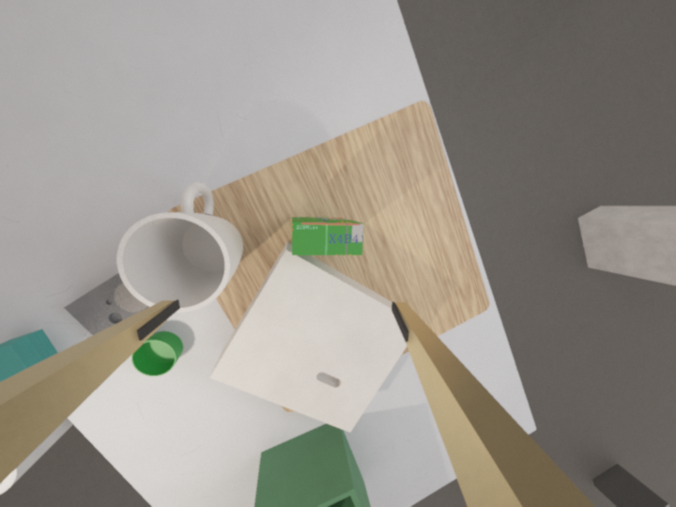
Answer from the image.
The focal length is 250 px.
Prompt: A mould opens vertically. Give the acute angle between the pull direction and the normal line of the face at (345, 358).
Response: about 0 degrees

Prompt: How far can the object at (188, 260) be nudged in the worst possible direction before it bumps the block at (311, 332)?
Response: about 4 centimetres

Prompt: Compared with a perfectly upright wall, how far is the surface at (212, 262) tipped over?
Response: about 90 degrees

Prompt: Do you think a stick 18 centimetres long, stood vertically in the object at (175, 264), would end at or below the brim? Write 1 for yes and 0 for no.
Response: 0

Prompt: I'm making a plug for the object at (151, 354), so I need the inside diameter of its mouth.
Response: about 5 centimetres

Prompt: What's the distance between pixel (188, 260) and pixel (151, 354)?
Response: about 15 centimetres

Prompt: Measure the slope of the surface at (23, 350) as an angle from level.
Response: about 90 degrees

